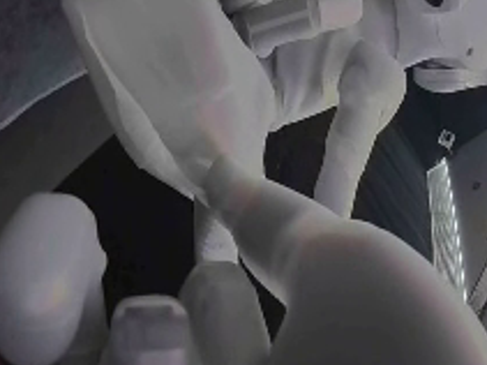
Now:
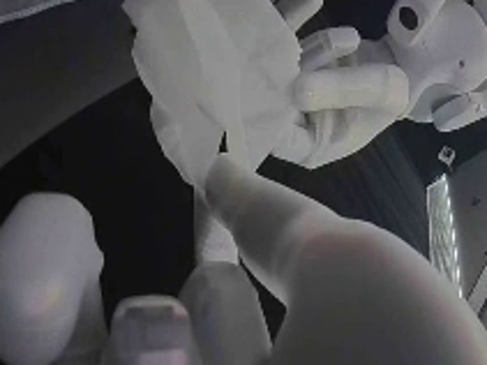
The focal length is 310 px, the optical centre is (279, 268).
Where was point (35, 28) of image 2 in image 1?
[14, 130]
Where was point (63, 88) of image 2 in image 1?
[52, 162]
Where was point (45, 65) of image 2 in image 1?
[30, 153]
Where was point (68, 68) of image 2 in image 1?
[53, 145]
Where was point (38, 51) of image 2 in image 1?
[21, 146]
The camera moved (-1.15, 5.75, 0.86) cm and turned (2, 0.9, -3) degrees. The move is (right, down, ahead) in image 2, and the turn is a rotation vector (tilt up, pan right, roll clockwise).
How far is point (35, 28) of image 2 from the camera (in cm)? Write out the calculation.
In image 1: (14, 130)
Lens distortion: too large to triangulate
Depth by eye: about 16.2 cm
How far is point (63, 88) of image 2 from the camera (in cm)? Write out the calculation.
In image 1: (52, 162)
Lens distortion: too large to triangulate
Depth by eye: about 25.3 cm
